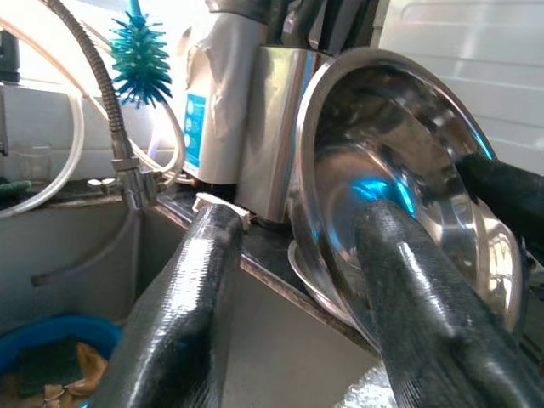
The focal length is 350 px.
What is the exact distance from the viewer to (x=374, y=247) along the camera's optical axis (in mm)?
81

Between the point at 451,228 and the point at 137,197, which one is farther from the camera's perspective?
the point at 137,197

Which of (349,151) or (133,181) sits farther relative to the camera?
(133,181)

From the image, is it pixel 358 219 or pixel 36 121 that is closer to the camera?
pixel 358 219

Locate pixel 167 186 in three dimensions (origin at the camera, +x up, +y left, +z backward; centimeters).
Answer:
(1.8, 11.4, -36.4)

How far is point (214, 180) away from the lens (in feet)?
1.580

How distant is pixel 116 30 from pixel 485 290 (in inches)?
14.22

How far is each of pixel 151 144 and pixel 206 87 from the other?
126 millimetres

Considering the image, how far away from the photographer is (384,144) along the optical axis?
0.182m

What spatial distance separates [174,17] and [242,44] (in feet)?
0.406

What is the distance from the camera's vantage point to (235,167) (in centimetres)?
47.9

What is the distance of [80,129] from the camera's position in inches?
17.54

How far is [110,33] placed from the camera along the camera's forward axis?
319 mm

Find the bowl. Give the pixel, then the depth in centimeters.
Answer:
[399,144], 18.2 centimeters

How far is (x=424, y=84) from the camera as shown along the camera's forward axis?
16.9cm

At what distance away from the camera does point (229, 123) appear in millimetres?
448

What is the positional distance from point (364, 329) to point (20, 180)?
457 millimetres

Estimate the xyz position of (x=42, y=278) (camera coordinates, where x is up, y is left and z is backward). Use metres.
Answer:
(-0.096, 0.295, -0.429)
